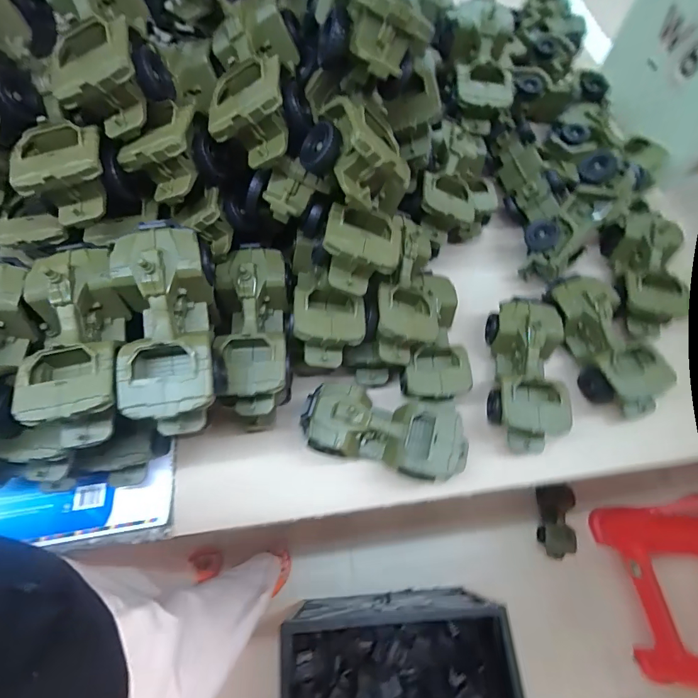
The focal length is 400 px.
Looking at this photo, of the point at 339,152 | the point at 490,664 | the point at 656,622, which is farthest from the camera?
the point at 656,622

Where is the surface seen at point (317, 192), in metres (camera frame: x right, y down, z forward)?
(-0.032, -0.160, 0.410)

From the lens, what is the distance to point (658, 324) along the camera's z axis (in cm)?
53.7

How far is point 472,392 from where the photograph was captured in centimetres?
53.3

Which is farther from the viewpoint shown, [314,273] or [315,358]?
[314,273]

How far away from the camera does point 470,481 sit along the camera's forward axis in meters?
0.49

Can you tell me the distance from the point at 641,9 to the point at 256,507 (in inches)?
37.89

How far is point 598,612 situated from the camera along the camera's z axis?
1.01 metres

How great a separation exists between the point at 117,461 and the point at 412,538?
867mm

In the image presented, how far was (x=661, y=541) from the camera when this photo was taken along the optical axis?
91.2 centimetres

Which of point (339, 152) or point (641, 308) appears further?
point (641, 308)

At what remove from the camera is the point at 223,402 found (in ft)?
1.54

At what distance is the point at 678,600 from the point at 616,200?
115.2 cm

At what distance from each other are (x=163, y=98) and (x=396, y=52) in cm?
21.8

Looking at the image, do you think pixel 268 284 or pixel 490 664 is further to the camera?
pixel 490 664

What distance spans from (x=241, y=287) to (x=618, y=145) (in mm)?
643

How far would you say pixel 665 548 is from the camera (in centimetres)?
89.9

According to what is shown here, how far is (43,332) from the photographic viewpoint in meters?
0.40

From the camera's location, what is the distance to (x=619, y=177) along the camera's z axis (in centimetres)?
53.2

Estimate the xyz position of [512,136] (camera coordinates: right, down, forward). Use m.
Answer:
(0.260, -0.339, 0.641)

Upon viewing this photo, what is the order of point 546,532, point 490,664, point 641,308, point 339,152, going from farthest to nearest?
point 546,532 → point 490,664 → point 641,308 → point 339,152

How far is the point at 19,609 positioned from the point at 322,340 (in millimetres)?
309

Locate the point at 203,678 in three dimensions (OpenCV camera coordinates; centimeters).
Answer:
(-14.4, 32.7, 39.8)
